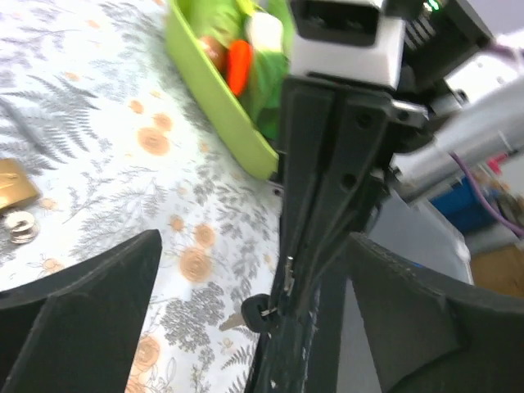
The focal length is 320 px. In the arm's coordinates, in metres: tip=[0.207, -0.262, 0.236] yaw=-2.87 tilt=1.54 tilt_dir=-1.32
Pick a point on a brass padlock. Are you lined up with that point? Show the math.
Brass padlock: pixel (19, 192)
Where the gripper would land, going straight down: (114, 337)
Error right in the picture ≈ -0.117 m
Error up in the picture ≈ 0.098 m
Picture right, in the arm's axes = (cos(yaw), sin(yaw)) = (cos(-2.87), sin(-2.87)) = (-0.963, -0.268)
Picture up, in the arm's axes = (-sin(yaw), cos(yaw)) = (0.268, -0.963)
Move = error right × picture right + error up × picture up = -0.117 × (-0.963, -0.268) + 0.098 × (0.268, -0.963) = (0.139, -0.063) m
Goal = tip + move = (0.207, -0.262) + (0.139, -0.063) = (0.346, -0.325) m
Length of the move = √(0.139² + (-0.063)²) = 0.153 m
Lined up (within 0.02 m)? 0.153 ≥ 0.02, so no
